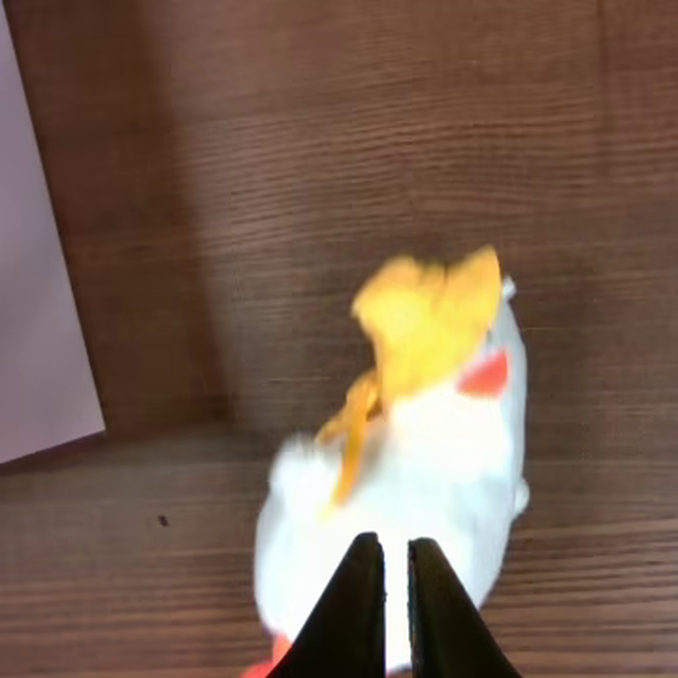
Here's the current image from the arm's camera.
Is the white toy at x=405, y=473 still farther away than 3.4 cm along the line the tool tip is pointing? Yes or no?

Yes.

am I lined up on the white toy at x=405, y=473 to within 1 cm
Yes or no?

No.

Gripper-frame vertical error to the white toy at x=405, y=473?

Down: 2.8 cm.

